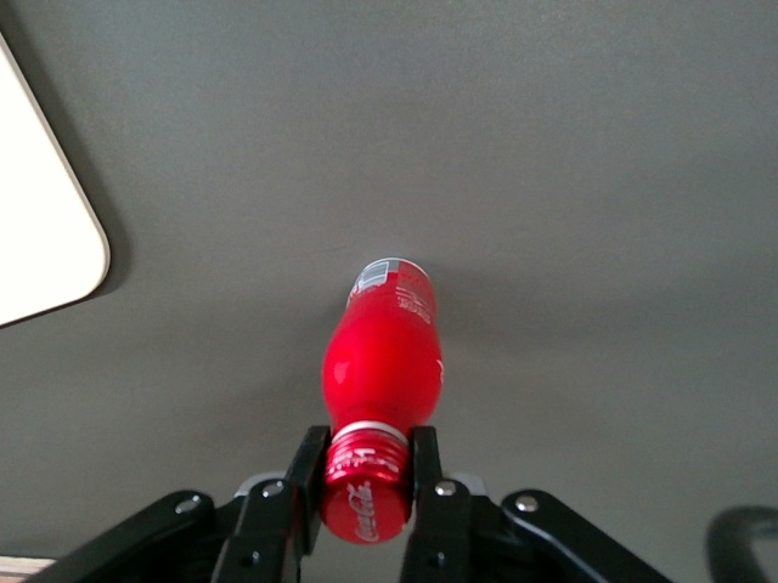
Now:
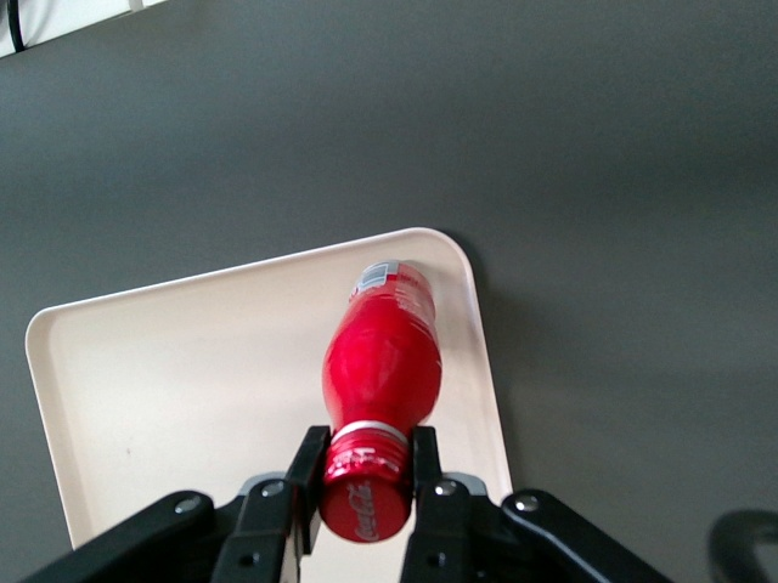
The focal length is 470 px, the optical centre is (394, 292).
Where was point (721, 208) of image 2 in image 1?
out of view
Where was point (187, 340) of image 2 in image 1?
out of view
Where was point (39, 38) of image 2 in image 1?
out of view
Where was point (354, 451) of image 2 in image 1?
moved
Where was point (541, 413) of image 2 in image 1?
[40, 31]
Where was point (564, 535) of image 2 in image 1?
on the gripper
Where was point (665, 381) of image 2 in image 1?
out of view
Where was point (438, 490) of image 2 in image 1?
on the gripper
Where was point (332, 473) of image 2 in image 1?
moved
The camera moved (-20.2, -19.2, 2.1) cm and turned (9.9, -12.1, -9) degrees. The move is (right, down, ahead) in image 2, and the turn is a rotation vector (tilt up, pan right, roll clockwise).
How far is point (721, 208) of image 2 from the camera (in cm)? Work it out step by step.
Match in image 1: out of view, so can't triangulate
Estimated depth ≈ 25.5 cm
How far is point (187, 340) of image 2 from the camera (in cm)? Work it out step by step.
Match in image 1: out of view, so can't triangulate
Estimated depth ≈ 34.3 cm
